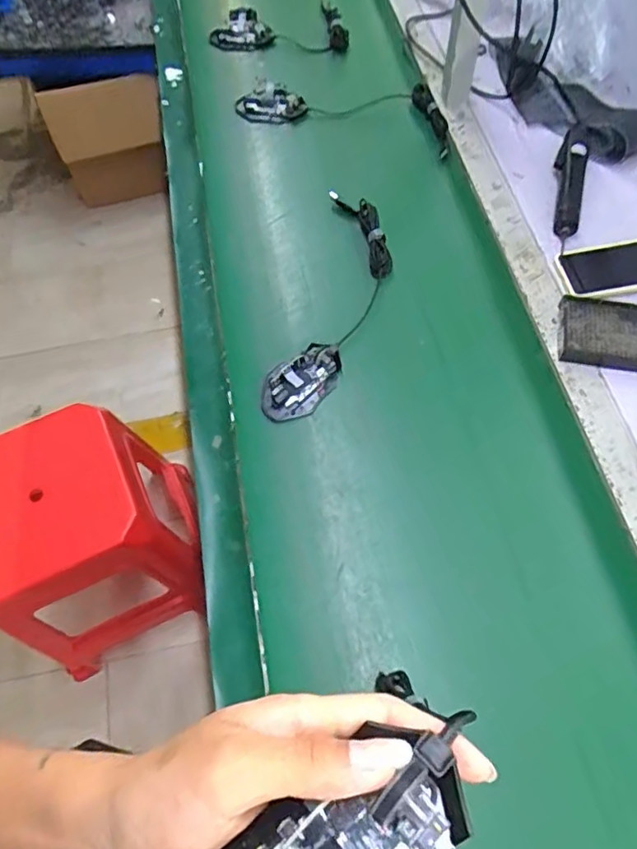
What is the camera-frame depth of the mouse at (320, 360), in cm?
73.9
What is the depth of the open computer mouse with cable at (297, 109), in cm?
94.0
